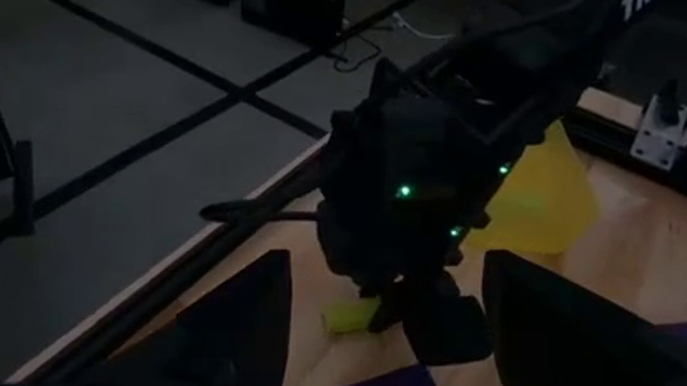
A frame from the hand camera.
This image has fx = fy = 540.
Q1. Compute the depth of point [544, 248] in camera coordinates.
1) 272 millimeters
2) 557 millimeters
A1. 2) 557 millimeters

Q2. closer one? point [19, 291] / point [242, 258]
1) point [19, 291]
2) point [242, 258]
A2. 2) point [242, 258]

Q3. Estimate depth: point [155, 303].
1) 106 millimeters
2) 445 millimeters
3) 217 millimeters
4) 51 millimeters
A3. 2) 445 millimeters

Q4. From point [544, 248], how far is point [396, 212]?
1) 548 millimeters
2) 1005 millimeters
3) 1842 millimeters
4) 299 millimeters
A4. 4) 299 millimeters

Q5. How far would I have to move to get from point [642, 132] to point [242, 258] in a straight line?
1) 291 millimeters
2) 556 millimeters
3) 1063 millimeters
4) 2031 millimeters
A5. 2) 556 millimeters

